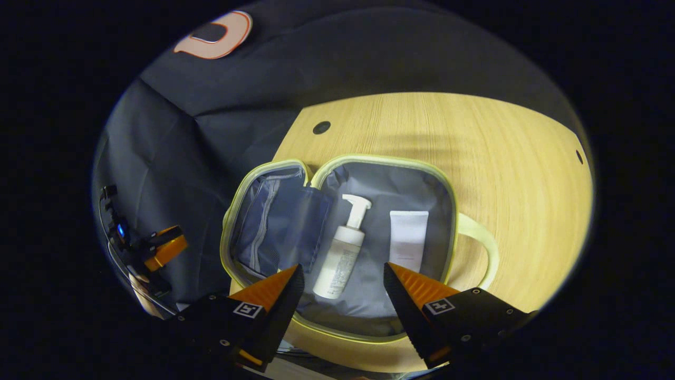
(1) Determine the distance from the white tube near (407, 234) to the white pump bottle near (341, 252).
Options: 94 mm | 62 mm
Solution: 94 mm
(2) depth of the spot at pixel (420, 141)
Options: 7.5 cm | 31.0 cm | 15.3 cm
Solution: 31.0 cm
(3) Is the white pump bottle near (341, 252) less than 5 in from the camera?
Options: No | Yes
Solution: No
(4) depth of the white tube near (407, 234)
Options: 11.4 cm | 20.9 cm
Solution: 20.9 cm
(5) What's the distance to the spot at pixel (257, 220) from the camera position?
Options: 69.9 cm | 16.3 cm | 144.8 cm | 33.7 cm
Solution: 33.7 cm
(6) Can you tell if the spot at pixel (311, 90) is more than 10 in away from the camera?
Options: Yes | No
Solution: Yes
